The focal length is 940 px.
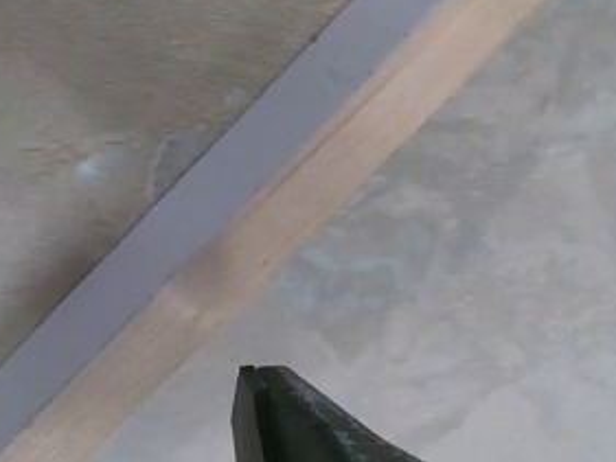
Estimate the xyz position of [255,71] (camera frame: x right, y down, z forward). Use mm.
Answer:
(-10, -28, 169)

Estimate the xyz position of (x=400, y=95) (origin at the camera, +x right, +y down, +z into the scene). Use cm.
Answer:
(1.5, -2.3, 16.9)

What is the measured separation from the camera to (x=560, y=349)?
0.238 metres

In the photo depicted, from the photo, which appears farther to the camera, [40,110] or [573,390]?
[573,390]

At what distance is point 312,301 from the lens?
19.9cm

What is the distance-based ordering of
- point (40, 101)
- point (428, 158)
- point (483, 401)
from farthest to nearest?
1. point (483, 401)
2. point (428, 158)
3. point (40, 101)

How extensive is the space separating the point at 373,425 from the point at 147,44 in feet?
0.356

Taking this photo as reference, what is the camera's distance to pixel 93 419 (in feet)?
0.581

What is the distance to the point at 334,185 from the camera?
173mm

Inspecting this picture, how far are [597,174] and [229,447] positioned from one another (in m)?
0.098

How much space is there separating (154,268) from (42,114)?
35 millimetres

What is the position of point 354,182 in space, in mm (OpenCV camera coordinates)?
(7, -9, 175)

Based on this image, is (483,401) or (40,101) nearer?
(40,101)

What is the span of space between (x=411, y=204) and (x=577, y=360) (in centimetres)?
7.1

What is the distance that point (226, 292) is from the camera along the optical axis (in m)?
0.175

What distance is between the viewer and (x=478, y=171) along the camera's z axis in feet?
0.664

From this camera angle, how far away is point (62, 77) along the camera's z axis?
154mm

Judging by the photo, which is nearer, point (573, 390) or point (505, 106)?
point (505, 106)

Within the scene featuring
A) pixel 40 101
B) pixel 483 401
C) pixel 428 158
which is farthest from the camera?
pixel 483 401

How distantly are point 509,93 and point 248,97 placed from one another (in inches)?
2.17

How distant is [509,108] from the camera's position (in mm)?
198

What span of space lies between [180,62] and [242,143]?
0.74 inches

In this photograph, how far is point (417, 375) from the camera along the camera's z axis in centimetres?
22.2
